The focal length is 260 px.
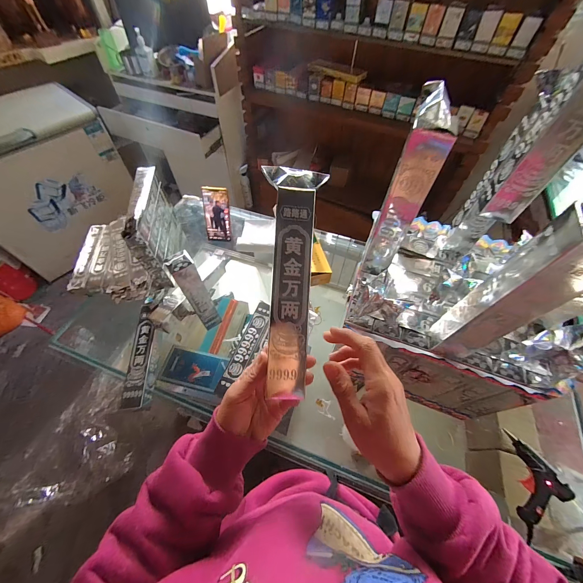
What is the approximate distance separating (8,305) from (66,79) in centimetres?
135.0

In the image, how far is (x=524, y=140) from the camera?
12.10 inches

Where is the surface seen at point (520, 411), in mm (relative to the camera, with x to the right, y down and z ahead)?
(541, 284, 607)

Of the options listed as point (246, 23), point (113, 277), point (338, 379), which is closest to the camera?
point (338, 379)

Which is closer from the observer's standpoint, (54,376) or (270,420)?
(270,420)

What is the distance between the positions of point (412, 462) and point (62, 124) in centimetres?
182.8

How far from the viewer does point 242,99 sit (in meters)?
1.376

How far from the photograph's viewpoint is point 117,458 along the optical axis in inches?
43.02

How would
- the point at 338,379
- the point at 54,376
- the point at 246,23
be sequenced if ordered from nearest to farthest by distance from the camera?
the point at 338,379 < the point at 246,23 < the point at 54,376

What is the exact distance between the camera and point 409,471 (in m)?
0.233

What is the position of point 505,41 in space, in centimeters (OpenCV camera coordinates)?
(73.2, -85.2, 87.8)

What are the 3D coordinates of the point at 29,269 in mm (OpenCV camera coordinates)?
(-1456, -122, 1433)

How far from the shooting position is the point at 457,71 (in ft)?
3.523

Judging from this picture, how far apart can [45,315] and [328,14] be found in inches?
80.16

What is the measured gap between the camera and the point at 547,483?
45.2cm

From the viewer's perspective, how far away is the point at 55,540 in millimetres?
977

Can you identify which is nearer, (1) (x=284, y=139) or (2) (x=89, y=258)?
(2) (x=89, y=258)

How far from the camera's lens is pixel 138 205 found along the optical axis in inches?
21.76

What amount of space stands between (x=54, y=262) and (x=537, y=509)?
213.1cm

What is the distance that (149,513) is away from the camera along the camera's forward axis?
0.884 feet

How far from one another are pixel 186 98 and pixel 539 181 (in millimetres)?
1620

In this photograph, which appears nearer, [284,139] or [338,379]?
[338,379]

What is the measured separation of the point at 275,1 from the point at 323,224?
104.2 centimetres
